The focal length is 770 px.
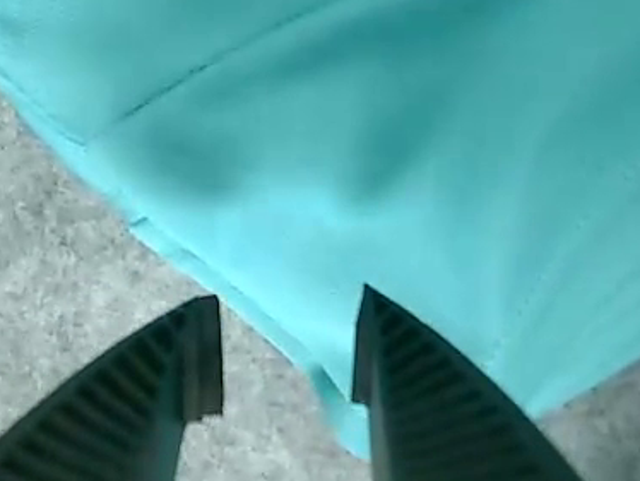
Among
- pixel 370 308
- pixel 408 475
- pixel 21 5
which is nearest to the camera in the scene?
pixel 408 475

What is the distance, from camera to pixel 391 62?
0.484 feet

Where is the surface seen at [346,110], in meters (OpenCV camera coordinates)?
(0.005, -0.025, 0.150)

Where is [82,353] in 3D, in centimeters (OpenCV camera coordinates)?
(-5.3, 2.5, 17.2)

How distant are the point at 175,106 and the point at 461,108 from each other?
0.056 metres

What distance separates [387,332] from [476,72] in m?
0.058

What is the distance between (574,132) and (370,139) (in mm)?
39

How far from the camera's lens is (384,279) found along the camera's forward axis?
0.531ft

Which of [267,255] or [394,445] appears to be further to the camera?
[267,255]

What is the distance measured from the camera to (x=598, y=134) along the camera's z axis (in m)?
0.152

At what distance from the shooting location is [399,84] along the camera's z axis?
0.488 feet

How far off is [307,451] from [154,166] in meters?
0.073

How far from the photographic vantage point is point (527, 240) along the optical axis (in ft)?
0.522

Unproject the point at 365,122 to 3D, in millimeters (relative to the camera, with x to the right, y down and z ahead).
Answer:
(9, -23, 151)

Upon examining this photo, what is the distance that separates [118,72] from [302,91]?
37mm

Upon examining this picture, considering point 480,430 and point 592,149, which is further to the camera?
point 592,149

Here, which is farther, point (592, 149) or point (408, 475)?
point (592, 149)

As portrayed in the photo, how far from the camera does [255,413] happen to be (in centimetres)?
17.6

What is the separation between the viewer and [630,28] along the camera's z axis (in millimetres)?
145

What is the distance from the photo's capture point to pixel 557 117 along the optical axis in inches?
5.94

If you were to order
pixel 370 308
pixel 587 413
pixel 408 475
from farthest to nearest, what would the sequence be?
1. pixel 587 413
2. pixel 370 308
3. pixel 408 475

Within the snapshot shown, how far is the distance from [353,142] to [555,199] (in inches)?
1.64

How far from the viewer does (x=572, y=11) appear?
0.144m
